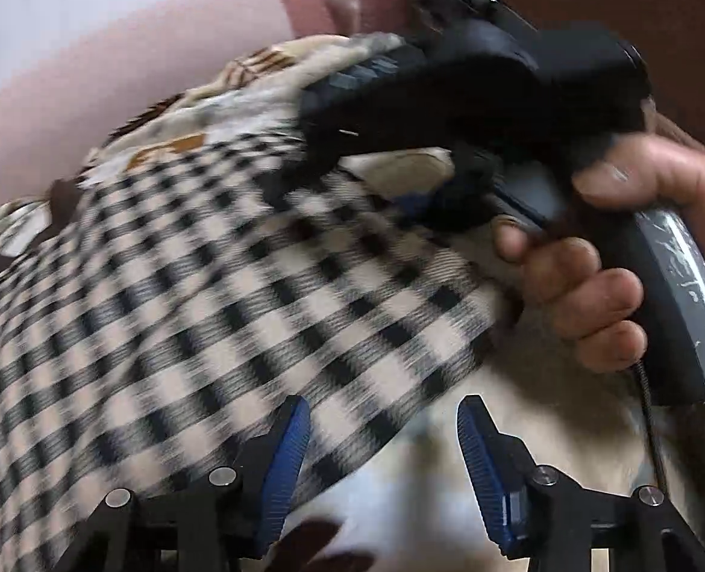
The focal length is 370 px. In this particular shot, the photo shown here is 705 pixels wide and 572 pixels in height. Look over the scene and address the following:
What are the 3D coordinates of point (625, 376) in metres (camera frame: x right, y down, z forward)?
(0.117, 0.038, 0.125)

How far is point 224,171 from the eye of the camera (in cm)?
27.2

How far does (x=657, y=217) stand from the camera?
0.282 feet

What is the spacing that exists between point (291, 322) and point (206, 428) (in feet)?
0.193

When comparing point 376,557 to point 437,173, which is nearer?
point 376,557

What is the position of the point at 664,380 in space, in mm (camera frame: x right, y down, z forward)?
(101, 29, 86)

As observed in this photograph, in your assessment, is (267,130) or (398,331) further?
(267,130)

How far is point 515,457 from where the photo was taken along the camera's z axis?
0.247ft

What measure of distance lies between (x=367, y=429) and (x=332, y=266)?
8.6 centimetres

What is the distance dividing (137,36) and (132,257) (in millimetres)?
453

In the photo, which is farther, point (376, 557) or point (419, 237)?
point (419, 237)

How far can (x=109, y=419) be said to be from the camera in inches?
5.41

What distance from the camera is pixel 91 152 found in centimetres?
41.8

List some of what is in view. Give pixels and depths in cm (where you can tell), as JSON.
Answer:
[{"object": "checked garment", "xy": [195, 291], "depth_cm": 18.6}, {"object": "pink cushion", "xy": [105, 62]}]

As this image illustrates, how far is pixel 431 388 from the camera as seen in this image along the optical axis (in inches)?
5.21

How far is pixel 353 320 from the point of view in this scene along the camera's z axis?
156 millimetres

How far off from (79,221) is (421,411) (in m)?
0.298

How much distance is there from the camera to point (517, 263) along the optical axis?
12.8 cm
